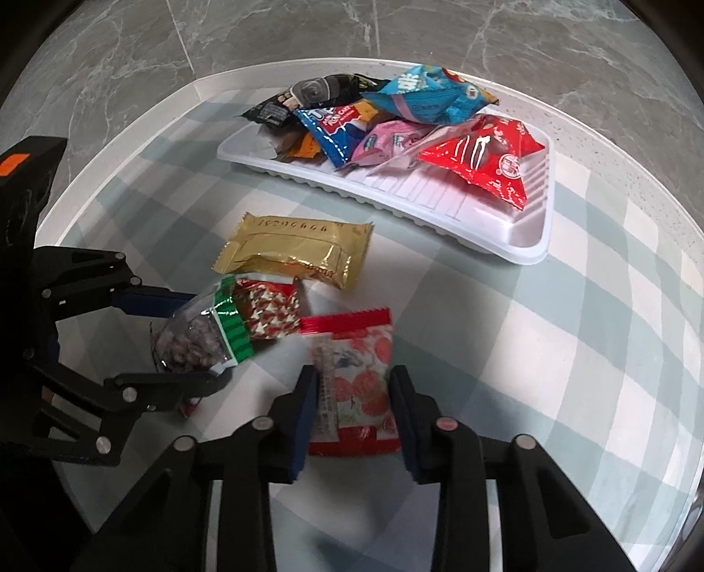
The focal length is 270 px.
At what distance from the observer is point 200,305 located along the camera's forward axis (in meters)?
0.125

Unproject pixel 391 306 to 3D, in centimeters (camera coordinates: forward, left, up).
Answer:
(14.7, -2.1, -0.2)

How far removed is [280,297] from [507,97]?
288 mm

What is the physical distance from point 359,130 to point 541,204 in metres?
0.144

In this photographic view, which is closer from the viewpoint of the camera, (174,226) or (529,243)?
(529,243)

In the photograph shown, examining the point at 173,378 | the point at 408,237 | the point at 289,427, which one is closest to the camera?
the point at 289,427

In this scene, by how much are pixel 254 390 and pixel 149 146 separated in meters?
0.518

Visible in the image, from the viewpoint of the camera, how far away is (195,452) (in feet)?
0.201

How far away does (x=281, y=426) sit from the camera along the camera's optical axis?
0.263 feet

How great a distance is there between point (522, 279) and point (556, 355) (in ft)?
0.172

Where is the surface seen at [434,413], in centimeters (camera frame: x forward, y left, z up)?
(8.8, -2.9, -3.9)

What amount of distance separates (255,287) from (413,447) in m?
0.107

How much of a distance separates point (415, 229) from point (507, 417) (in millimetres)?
127

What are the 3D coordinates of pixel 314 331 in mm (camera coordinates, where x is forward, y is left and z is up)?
(131, 19, -14)

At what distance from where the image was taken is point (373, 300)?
14.9 cm

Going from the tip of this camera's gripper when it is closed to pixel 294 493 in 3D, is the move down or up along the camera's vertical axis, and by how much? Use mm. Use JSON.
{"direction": "down", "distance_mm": 58}

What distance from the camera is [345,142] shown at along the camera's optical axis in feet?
0.582

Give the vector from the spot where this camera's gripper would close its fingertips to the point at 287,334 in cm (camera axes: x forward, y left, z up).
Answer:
(0.3, 3.5, 2.1)

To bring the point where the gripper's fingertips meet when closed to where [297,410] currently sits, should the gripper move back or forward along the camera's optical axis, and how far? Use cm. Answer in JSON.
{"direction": "back", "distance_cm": 4.1}

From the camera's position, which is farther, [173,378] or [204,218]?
[204,218]

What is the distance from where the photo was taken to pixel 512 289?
0.470 feet

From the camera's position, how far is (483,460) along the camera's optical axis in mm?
61

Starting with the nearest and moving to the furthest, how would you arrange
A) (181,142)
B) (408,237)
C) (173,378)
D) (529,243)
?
(173,378) < (529,243) < (408,237) < (181,142)

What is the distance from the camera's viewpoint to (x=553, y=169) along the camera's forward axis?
0.152m

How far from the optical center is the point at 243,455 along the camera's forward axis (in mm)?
63

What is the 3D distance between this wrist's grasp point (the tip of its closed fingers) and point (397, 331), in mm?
33

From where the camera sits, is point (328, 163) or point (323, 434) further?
point (328, 163)
